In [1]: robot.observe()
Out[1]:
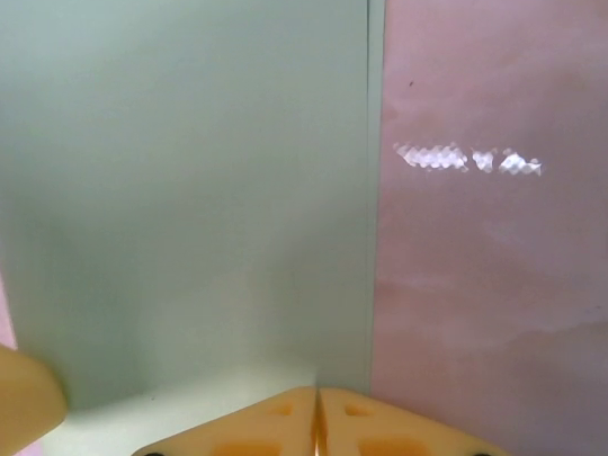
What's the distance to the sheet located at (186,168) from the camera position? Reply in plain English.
From where the picture was taken, the sheet located at (186,168) is about 9.6 cm away.

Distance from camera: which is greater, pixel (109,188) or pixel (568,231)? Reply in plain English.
Of pixel (109,188) and pixel (568,231), the one with the larger depth is pixel (109,188).

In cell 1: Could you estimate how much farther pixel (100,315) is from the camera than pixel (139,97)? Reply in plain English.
Depth-wise, pixel (100,315) exceeds pixel (139,97) by 2.7 cm.

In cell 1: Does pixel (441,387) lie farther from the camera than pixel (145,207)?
No.

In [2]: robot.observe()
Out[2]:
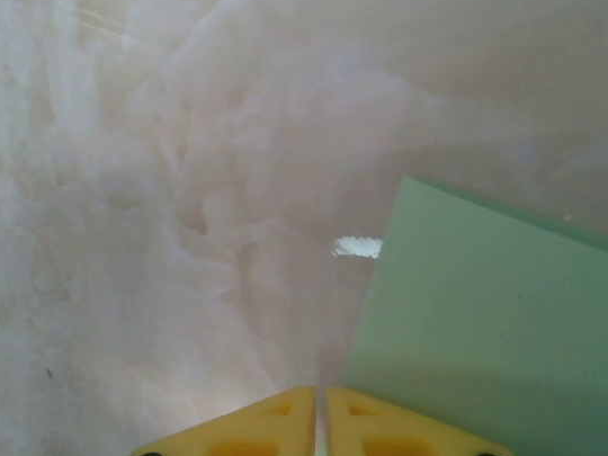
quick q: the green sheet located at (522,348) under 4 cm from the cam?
No.

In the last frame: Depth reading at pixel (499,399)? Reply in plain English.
The distance from the camera to pixel (499,399) comes out to 7.2 cm.

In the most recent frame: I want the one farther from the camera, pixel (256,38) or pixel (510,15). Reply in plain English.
As for pixel (256,38) and pixel (510,15), the farther away is pixel (256,38).

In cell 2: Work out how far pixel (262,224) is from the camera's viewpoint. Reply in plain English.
The distance from the camera to pixel (262,224) comes out to 10.3 cm.

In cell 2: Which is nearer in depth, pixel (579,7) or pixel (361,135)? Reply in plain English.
Measured from the camera, the closer of pixel (579,7) and pixel (361,135) is pixel (579,7).

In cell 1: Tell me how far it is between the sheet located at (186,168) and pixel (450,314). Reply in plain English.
Measured in 3D, the distance from the sheet located at (186,168) to pixel (450,314) is 6.1 cm.

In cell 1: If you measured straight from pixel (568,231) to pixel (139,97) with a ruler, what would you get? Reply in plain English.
A straight line from pixel (568,231) to pixel (139,97) would be 8.8 cm long.

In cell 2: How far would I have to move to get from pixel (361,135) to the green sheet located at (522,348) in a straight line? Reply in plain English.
Measured point to point, pixel (361,135) and the green sheet located at (522,348) are 4.7 cm apart.

